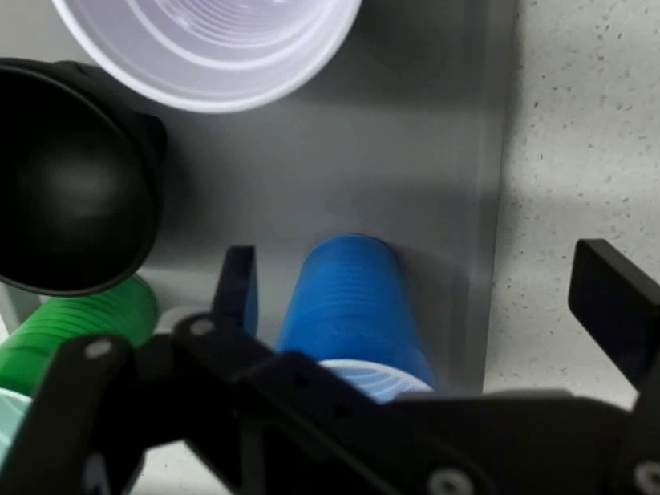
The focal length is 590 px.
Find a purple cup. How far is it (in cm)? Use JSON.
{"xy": [204, 9], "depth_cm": 23.1}
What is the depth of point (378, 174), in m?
0.32
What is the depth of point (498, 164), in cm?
29.5
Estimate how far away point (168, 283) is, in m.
0.37
